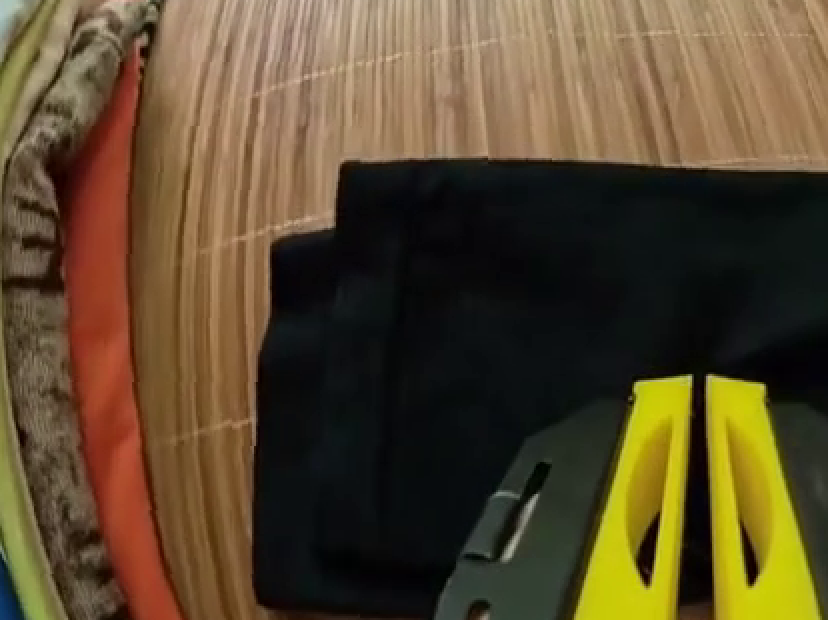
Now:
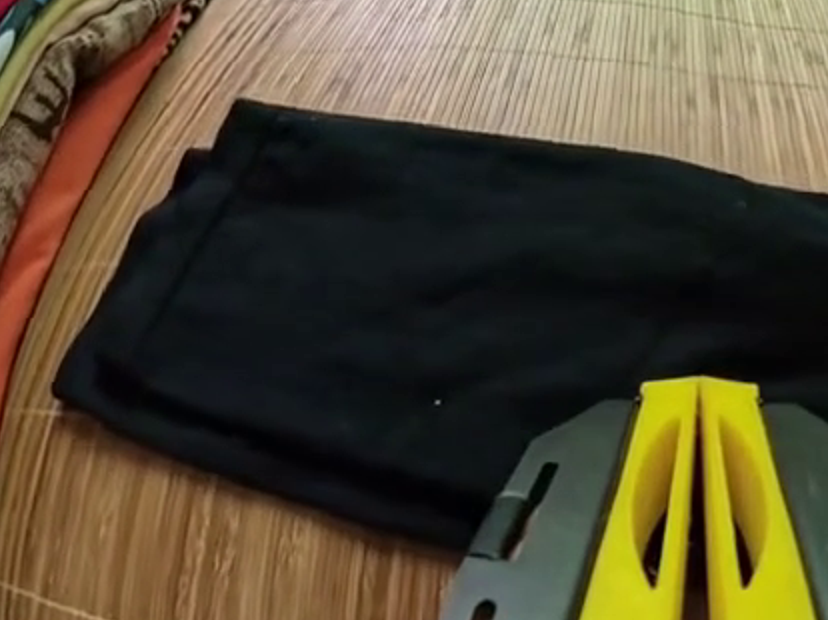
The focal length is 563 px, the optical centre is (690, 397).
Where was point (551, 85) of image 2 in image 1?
[699, 76]
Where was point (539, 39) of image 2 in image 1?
[654, 10]
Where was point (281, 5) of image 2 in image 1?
out of view
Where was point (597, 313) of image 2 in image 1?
out of view
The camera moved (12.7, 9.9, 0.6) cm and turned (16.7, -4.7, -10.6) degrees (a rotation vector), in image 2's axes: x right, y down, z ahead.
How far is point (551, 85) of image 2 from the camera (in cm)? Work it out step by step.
Same point in image 1: (699, 76)
Lens distortion: too large to triangulate
Depth by eye ≈ 28.1 cm
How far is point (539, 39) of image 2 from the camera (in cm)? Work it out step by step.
Same point in image 1: (654, 10)
Lens distortion: too large to triangulate
Depth by eye ≈ 29.7 cm
